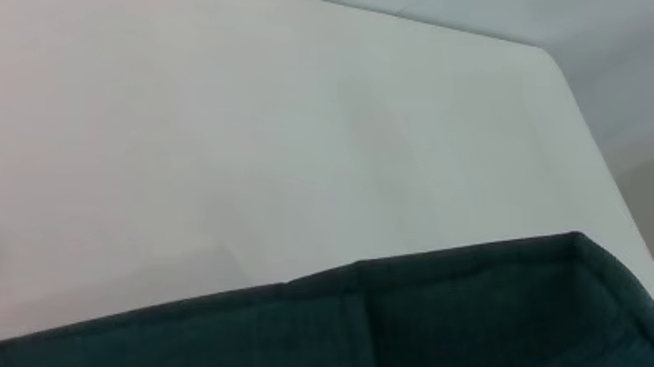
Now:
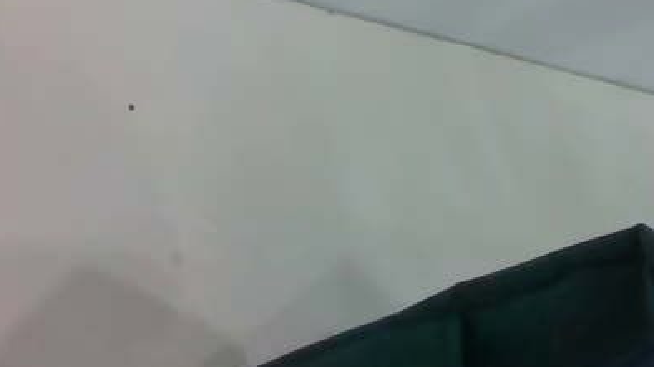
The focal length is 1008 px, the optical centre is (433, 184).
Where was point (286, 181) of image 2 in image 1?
out of view
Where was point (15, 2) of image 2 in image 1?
out of view
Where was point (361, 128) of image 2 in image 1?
[85, 73]
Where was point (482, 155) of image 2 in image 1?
[241, 98]
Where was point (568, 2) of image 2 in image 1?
out of view
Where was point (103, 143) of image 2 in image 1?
out of view
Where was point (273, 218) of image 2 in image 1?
out of view
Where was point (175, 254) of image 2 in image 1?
out of view
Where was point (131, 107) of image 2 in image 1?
out of view
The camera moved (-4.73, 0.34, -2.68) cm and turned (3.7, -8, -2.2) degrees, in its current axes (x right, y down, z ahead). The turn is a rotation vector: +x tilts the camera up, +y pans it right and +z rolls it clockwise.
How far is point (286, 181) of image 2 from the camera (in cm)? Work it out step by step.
In image 1: out of view, so can't triangulate
Estimated depth ≈ 40.0 cm
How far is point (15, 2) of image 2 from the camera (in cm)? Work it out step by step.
In image 1: out of view, so can't triangulate
Estimated depth ≈ 34.2 cm
